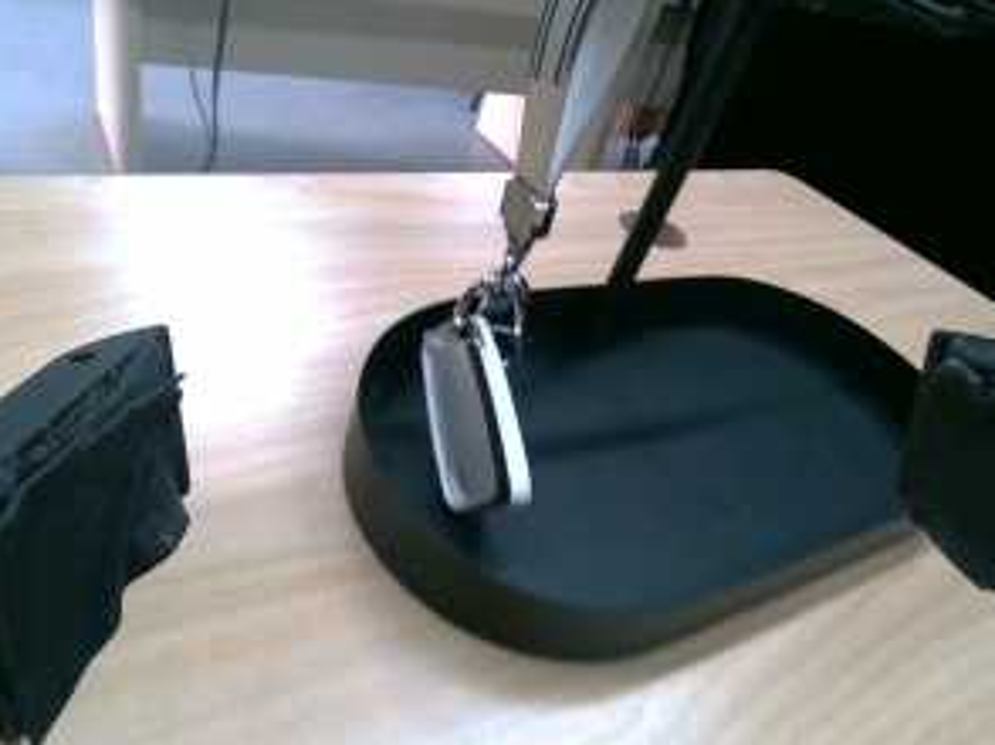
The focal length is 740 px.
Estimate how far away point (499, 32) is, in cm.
174.5
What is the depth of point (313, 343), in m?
0.32
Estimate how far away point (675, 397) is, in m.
0.34
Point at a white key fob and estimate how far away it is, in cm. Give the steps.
Location: (478, 452)
Edge pixels: (454, 327), (490, 506)
Span in the image = √((490 − 454)² + (506 − 327)²) = 183 px
True span ≈ 6.3 cm
Distance = focal length × true span / span in the image = 740 × 6.3 / 183 = 25.5 cm
